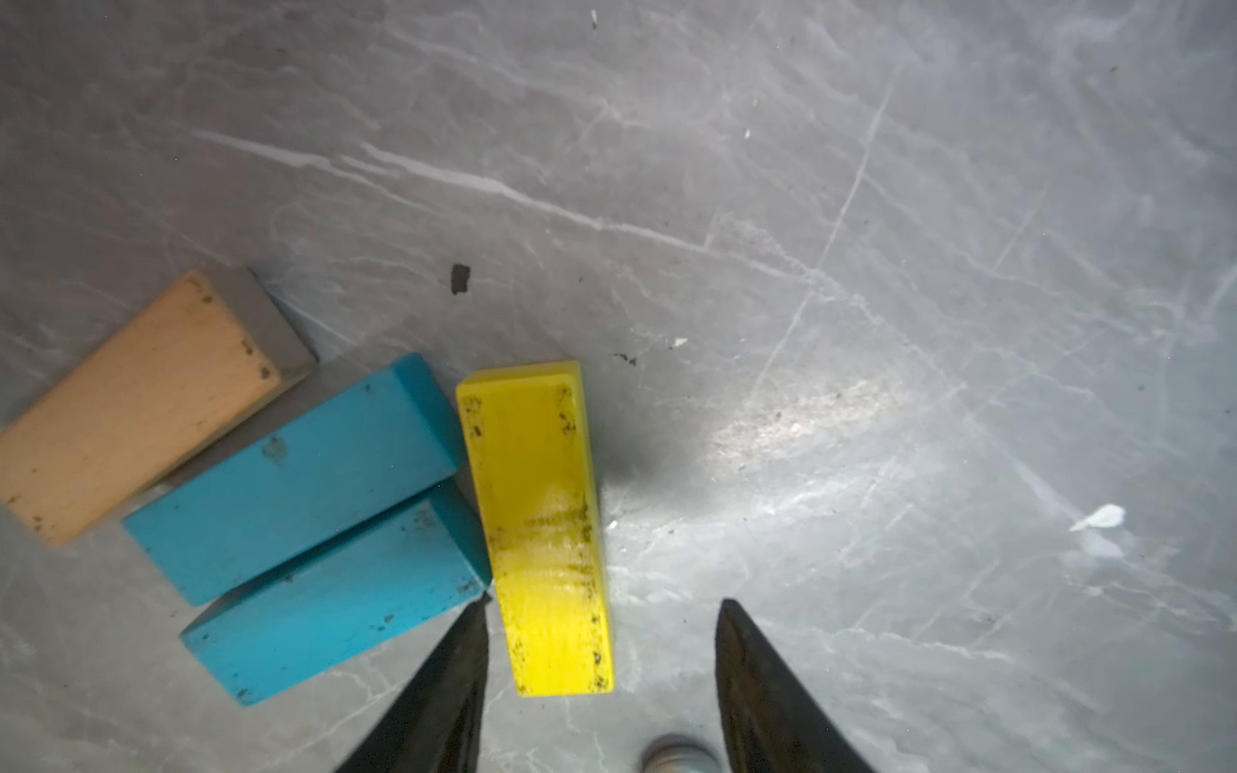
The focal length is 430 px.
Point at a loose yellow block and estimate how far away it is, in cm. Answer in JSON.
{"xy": [536, 522], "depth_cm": 11.0}
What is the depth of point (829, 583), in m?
0.129
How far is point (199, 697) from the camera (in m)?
0.150
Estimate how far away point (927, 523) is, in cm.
12.2
